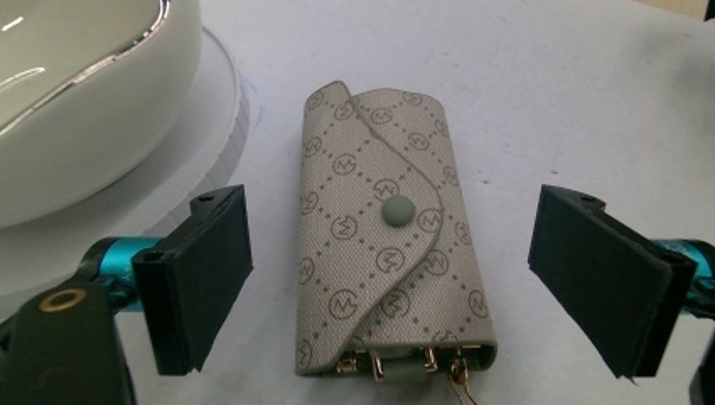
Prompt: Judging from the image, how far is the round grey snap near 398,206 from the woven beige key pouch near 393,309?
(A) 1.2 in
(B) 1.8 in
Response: (A)

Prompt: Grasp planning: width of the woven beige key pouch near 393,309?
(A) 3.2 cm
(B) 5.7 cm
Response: (B)

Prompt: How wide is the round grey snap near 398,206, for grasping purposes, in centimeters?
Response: 1.0 cm

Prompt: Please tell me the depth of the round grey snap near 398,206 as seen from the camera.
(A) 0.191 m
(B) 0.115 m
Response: (B)

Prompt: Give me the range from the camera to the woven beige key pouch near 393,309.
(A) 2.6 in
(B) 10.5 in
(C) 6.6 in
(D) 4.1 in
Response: (D)

